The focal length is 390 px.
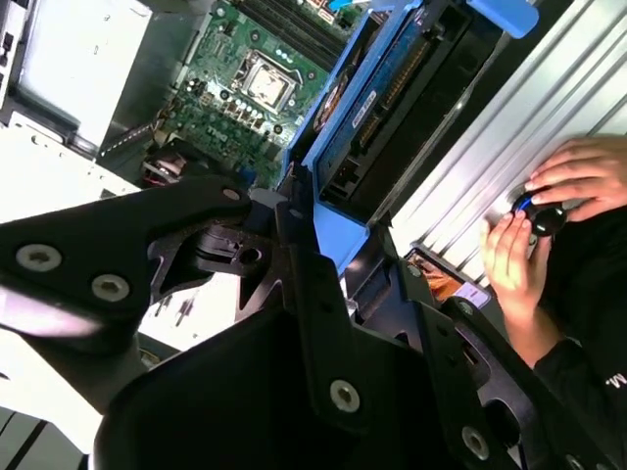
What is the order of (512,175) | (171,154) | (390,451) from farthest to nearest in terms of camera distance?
(512,175) → (171,154) → (390,451)

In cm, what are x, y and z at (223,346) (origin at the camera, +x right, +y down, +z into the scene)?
(-1.6, 2.1, 7.2)

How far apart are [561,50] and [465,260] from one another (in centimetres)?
29.5

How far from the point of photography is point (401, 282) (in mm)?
118

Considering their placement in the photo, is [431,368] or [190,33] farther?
[190,33]

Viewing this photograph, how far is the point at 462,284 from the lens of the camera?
0.59 meters

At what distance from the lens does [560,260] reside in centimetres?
63.1

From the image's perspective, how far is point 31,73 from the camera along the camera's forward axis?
12.68 inches

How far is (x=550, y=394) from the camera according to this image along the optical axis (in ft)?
0.32

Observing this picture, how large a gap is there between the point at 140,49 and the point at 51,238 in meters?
0.31

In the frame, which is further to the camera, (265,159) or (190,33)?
(265,159)

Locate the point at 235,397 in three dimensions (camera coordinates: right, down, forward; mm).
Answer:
(-13, 27, 64)

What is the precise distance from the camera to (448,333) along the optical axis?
9.7cm

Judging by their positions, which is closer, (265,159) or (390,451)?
(390,451)

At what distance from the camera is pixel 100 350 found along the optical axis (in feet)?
0.21

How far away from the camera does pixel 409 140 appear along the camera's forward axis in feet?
0.44

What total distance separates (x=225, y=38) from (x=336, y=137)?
0.35m

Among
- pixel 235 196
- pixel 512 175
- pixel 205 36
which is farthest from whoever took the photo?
pixel 512 175

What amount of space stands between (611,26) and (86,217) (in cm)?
56.9

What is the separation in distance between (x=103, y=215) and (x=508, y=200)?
55.3 centimetres

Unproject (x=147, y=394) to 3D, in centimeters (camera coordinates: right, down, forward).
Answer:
(-2.5, 2.4, 5.8)

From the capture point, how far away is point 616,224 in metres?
0.57

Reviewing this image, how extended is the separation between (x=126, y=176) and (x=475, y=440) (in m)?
0.36
